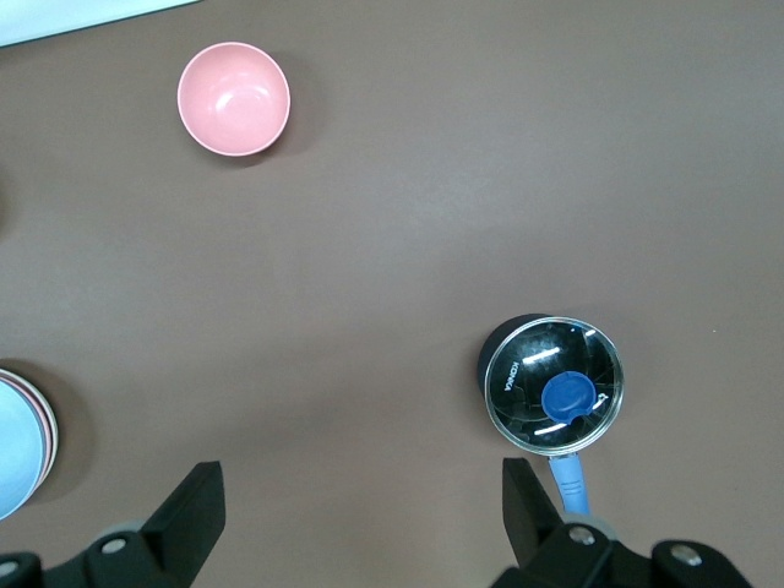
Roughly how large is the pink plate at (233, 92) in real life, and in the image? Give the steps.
Actual size ≈ 13.4 cm
Edge pixels: (233, 42), (233, 156)
Size in the image = 156 − 42 = 114 px
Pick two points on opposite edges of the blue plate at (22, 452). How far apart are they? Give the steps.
Actual size ≈ 13.7 cm
Edge pixels: (22, 396), (22, 504)
Size in the image = 504 − 396 = 108 px
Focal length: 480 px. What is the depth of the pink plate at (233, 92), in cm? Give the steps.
Distance = focal length × actual size / size in the image = 480 × 13.4 / 114 = 56.4 cm
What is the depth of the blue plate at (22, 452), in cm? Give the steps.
Distance = focal length × actual size / size in the image = 480 × 13.7 / 108 = 60.9 cm
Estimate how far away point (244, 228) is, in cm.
63.2
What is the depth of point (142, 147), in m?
0.62
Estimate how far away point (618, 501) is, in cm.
66.7
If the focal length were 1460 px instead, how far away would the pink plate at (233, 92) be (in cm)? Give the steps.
Distance = focal length × actual size / size in the image = 1460 × 13.4 / 114 = 171.6 cm
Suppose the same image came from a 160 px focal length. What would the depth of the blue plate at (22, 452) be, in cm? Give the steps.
Distance = focal length × actual size / size in the image = 160 × 13.7 / 108 = 20.3 cm
